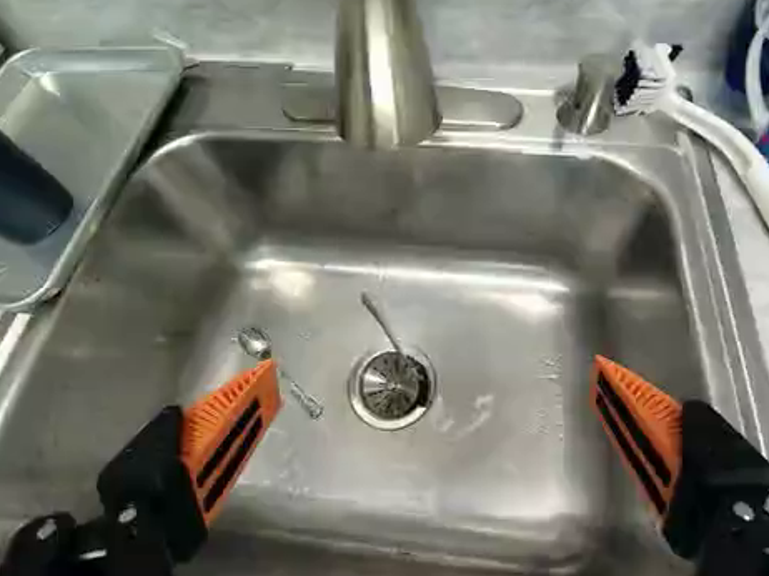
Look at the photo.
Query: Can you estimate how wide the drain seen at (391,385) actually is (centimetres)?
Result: About 10.8 cm
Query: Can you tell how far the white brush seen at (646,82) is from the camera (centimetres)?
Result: About 37.9 cm
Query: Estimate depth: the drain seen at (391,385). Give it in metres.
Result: About 0.517 m
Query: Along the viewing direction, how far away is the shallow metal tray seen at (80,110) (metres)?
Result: About 0.452 m
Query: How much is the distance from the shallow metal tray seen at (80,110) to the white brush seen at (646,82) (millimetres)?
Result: About 614 mm
